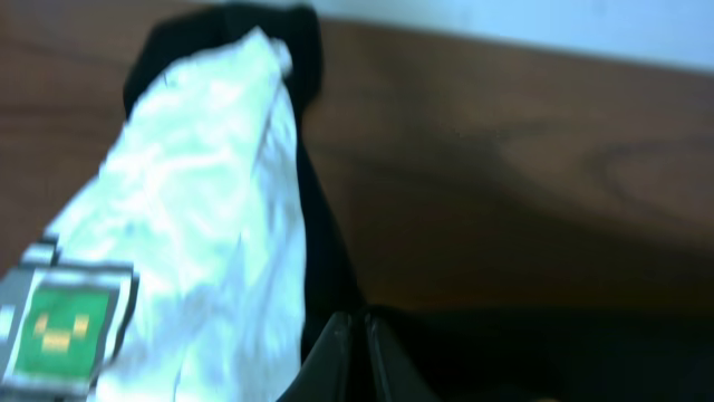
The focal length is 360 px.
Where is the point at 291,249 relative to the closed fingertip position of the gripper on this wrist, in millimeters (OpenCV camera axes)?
(-43, -3, 137)

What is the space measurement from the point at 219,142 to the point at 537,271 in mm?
239

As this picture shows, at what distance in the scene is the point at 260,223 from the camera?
0.234 m

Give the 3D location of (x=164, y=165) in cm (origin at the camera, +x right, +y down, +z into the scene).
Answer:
(-13.5, -2.4, 24.8)

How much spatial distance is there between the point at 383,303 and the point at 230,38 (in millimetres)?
233

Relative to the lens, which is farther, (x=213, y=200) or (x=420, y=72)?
(x=420, y=72)

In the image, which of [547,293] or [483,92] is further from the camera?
[483,92]

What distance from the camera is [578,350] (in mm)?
240

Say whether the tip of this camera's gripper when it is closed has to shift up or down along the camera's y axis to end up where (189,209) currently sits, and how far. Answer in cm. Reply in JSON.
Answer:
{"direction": "up", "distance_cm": 2.8}

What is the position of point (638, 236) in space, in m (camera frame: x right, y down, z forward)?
(0.202, 0.025, 0.259)

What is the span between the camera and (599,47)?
29.3 cm

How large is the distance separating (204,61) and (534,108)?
0.258m

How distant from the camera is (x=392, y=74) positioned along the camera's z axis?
0.300m

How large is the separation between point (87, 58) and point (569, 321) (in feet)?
1.429

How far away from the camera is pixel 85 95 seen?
300 mm

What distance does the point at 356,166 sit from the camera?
0.278m

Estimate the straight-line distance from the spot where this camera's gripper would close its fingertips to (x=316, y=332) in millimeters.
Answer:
147

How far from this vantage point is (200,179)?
24.3cm

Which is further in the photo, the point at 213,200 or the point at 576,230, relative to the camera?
the point at 576,230

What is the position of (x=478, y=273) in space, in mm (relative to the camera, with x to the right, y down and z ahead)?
(83, 51, 255)

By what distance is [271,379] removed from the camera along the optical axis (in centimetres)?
20.3

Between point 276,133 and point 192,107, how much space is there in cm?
6.2

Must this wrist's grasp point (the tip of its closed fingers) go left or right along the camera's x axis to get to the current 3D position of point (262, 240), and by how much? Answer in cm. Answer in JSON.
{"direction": "left", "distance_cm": 6.1}

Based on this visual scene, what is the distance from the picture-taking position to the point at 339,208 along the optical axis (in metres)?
0.269

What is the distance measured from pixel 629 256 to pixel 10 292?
0.428m
